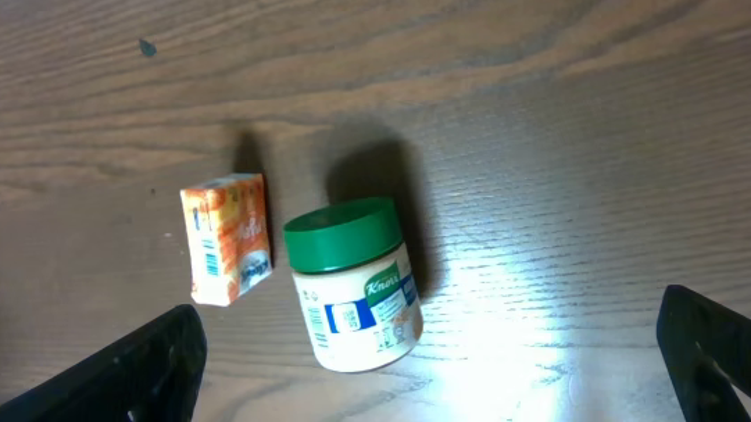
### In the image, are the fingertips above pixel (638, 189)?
No.

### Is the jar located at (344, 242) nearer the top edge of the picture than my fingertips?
Yes.

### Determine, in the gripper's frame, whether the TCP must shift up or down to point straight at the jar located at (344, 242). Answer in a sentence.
To aim directly at the jar located at (344, 242), the end effector must shift, in its own frame, down.

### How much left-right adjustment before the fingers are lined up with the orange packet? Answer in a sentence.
Centering the tool tip on the orange packet calls for a sideways translation of 121 mm left.

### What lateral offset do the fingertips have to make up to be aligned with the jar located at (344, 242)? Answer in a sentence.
The left/right displacement of the jar relative to the tool tip is 39 mm left.

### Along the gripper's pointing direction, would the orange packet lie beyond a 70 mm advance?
yes

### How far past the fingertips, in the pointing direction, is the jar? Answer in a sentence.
In the gripper's forward direction, the gap from the tips to the jar measures 123 mm.

